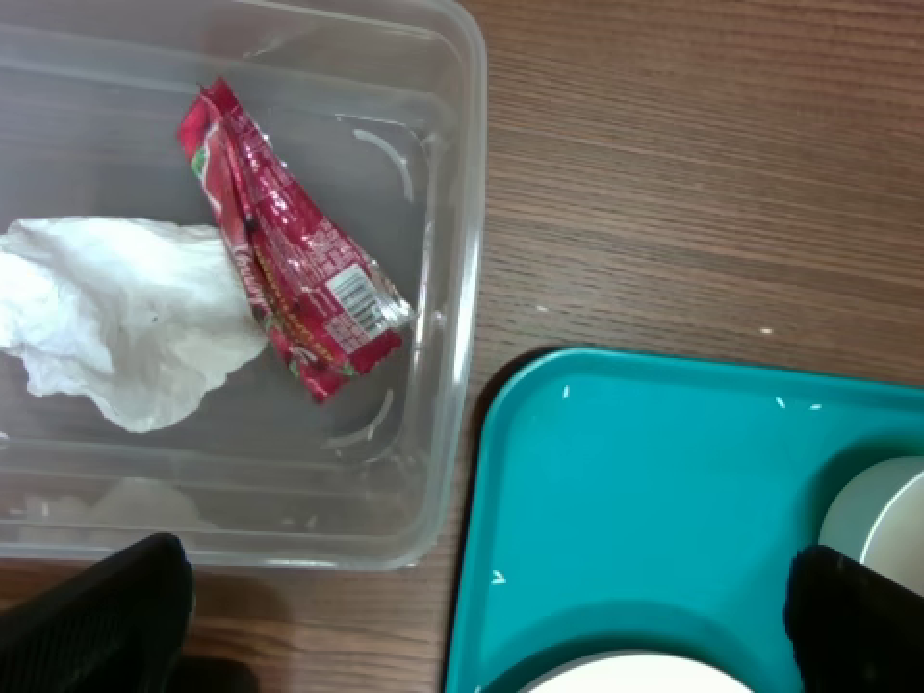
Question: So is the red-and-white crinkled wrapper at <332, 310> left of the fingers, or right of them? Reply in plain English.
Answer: The red-and-white crinkled wrapper at <332, 310> lies to the gripper's left.

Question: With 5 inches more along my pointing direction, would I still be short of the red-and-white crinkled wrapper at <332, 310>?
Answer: yes

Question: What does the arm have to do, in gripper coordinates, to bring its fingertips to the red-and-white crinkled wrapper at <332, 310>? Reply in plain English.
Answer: In the end effector's own frame, reaching the red-and-white crinkled wrapper at <332, 310> takes a move of 2.8 inches left, 1.4 inches down and 7.4 inches forward.

